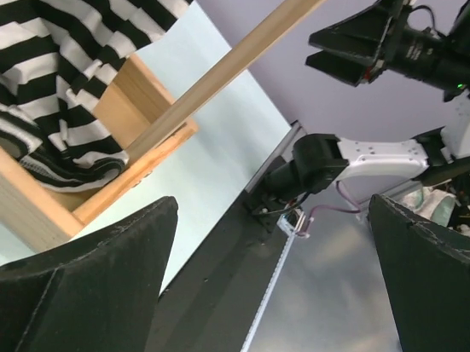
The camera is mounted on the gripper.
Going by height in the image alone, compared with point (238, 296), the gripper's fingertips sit higher.
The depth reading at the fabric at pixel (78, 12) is 0.339 meters.
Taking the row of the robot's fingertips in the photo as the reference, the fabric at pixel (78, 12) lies above it.
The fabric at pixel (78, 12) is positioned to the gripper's left.
